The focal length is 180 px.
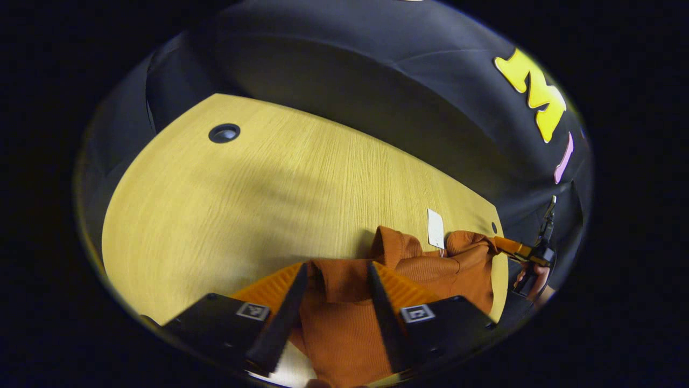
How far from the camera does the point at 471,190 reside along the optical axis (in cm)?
42.4

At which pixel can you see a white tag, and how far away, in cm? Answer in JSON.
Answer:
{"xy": [435, 229], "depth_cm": 27.7}

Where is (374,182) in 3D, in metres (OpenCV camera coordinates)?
(0.051, -0.025, 0.275)

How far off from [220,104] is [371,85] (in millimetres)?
302

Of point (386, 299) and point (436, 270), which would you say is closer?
point (386, 299)

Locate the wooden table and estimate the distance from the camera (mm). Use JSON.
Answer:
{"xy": [242, 182], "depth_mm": 190}

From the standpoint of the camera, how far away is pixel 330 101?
275mm

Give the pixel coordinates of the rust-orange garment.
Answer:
(345,328)

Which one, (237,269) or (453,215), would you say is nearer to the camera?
(237,269)

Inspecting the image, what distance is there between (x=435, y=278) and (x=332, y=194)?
7.84 inches

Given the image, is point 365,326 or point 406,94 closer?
point 365,326

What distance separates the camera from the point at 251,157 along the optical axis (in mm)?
216

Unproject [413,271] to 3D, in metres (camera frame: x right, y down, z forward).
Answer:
(0.084, 0.101, 0.176)

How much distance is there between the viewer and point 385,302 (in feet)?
0.272

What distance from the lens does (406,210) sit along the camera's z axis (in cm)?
27.1

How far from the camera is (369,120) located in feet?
0.993

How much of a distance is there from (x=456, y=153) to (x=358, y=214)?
0.296 metres

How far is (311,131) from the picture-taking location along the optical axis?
287 mm

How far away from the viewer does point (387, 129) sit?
314 millimetres

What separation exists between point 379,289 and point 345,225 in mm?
121
